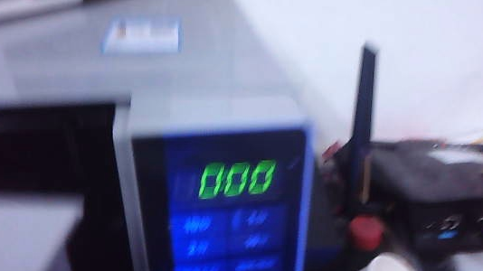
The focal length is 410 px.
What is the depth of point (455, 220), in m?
0.409
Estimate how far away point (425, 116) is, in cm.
66.8
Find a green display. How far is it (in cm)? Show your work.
Location: (213, 179)
Opposite edges: (200, 181), (273, 177)
Size in the image = √((273 - 200)² + (181 - 177)²) = 73 px
True size ≈ 3.3 cm
Depth = focal length · true size / size in the image = 410 · 3.3 / 73 = 18.5 cm
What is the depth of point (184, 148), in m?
0.169
